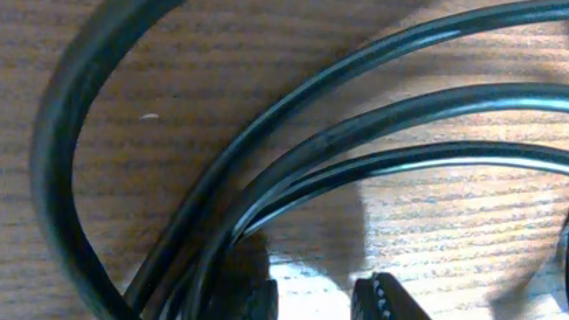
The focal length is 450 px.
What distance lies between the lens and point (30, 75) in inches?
2.98

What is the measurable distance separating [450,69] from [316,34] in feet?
0.107

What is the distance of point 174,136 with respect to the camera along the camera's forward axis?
0.085m

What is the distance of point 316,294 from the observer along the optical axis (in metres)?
0.104

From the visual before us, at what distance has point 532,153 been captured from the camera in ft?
0.308

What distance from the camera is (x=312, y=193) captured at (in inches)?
3.61

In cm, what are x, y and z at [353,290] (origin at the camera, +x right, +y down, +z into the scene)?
(1.6, 3.0, 10.3)

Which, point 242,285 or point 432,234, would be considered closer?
point 242,285

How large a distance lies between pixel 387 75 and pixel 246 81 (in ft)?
0.099

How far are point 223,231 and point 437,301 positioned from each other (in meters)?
0.063

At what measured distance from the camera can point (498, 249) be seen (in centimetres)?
11.6

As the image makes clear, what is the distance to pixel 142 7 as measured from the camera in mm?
75

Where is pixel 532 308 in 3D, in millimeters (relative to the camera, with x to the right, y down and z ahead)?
(73, 44, 127)

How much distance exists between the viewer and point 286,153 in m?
0.088

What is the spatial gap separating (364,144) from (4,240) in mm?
68

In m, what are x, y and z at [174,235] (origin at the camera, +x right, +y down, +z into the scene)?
(-0.021, 0.015, 0.089)

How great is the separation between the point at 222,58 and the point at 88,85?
0.077 ft

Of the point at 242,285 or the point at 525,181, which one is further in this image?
the point at 525,181

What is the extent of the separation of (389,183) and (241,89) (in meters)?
0.040

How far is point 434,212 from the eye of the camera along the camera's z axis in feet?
0.350
